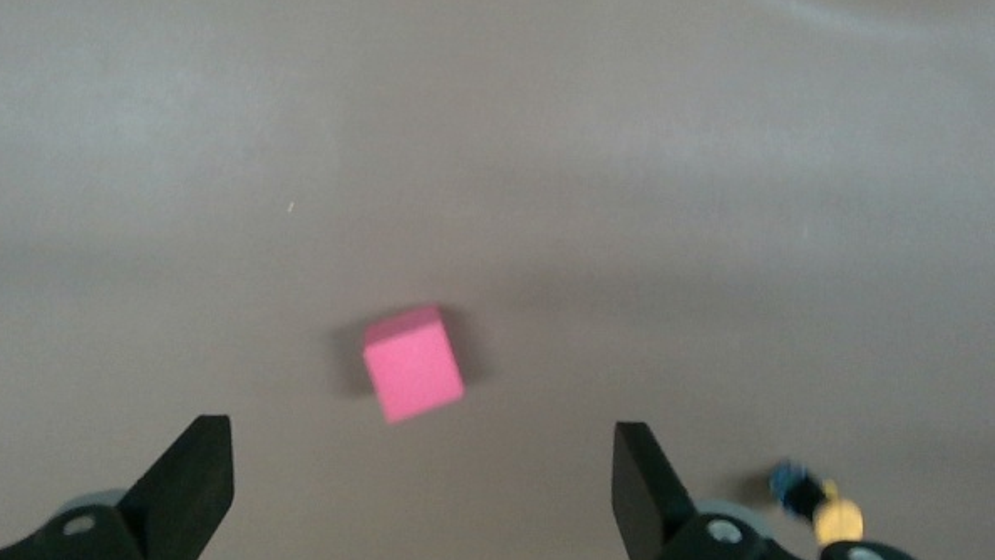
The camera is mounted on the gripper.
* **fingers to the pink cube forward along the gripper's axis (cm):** 30.3
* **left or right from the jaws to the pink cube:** left
